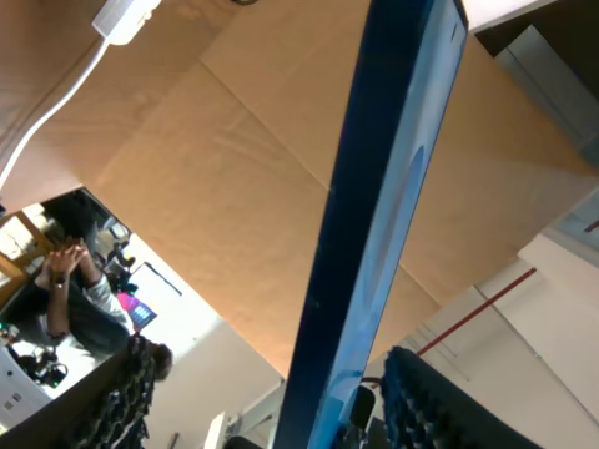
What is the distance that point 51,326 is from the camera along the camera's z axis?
1567 millimetres

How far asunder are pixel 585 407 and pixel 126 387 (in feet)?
9.629

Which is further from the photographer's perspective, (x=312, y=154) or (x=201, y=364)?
(x=201, y=364)

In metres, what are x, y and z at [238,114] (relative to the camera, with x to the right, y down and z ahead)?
(-0.135, -0.243, 0.885)

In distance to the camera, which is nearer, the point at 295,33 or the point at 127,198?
the point at 295,33

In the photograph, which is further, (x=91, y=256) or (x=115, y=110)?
(x=91, y=256)

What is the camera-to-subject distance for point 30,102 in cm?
45.5

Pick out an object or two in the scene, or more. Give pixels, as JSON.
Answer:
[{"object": "phone", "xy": [392, 187]}, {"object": "white cord", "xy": [43, 119]}]

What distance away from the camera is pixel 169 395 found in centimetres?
398.3

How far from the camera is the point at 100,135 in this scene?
74.1 cm

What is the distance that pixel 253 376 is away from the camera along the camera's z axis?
12.815 feet

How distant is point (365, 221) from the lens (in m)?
0.076

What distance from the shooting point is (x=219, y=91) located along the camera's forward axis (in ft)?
2.872

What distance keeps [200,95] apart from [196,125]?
65 millimetres

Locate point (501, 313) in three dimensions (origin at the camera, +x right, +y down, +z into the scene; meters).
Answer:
(1.529, 0.681, 3.195)

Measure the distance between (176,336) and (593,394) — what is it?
277.5 centimetres

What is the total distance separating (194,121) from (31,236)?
130.2cm

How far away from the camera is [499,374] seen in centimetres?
289.6
